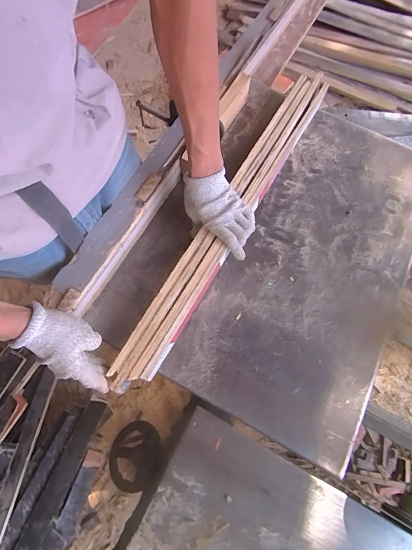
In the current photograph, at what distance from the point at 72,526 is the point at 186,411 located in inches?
20.59

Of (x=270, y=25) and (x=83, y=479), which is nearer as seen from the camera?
(x=270, y=25)

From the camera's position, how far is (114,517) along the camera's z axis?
1.056 meters

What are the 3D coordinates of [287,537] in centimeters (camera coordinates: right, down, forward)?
(12.1, 38.9, 44.5)

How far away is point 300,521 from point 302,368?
223 millimetres

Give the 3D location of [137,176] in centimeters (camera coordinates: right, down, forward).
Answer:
(-13.6, -19.6, 59.7)

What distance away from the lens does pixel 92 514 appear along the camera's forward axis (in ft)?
3.429

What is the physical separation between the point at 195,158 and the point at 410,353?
56.4 cm

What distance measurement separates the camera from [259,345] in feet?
1.780

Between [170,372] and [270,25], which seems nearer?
[170,372]

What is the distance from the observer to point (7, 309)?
0.359m

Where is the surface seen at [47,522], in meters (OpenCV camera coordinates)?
(-0.506, 0.789, 0.955)

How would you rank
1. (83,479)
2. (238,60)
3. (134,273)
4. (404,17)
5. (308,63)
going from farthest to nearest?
(404,17) > (308,63) > (83,479) > (238,60) > (134,273)

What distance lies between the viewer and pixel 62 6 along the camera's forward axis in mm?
224

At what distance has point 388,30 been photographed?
1.867 metres

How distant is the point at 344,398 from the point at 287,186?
0.449 metres

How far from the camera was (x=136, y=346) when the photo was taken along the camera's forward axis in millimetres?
486

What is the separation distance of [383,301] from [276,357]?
246 millimetres

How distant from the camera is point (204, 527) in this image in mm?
443

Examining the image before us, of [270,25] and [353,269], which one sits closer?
[353,269]

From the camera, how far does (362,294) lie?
1.933ft

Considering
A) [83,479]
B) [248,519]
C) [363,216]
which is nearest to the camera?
[248,519]

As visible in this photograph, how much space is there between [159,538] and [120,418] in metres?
0.737
